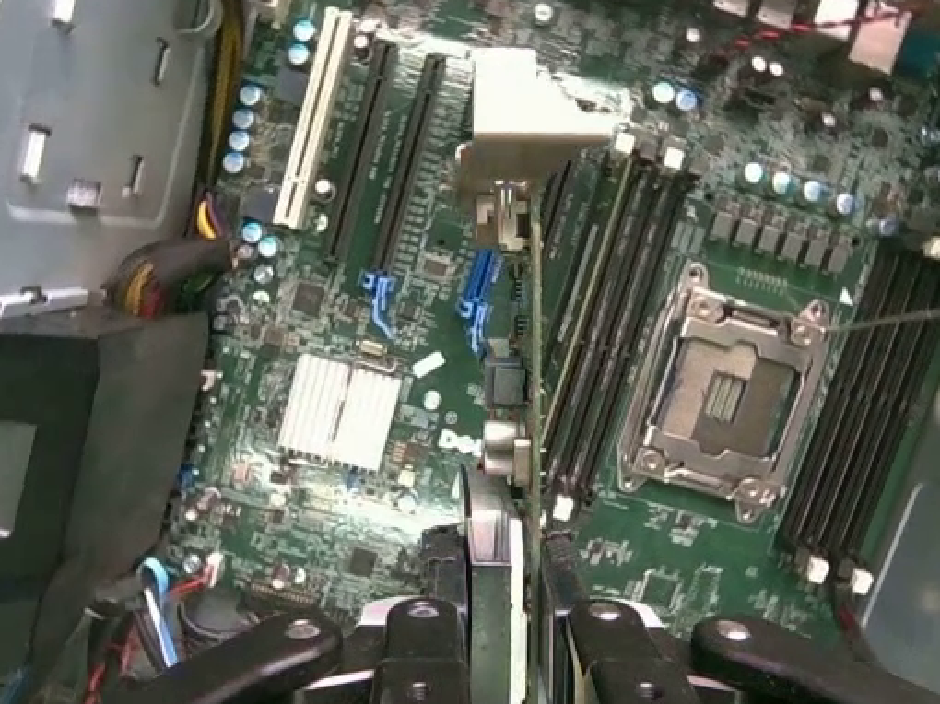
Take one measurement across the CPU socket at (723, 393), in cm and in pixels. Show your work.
Actual span ≈ 8.3 cm
Edges: (694, 489), (751, 305)
Span in the image = √((751 − 694)² + (489 − 305)²) = 193 px
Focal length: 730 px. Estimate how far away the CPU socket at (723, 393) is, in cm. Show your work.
Distance = focal length × actual span ÷ span in the image = 730 × 8.3 ÷ 193 = 31.4 cm
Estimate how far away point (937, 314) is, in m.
0.257
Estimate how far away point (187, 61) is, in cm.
25.6
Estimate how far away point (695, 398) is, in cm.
31.1
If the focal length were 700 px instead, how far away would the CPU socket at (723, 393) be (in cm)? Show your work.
Distance = focal length × actual span ÷ span in the image = 700 × 8.3 ÷ 193 = 30.1 cm
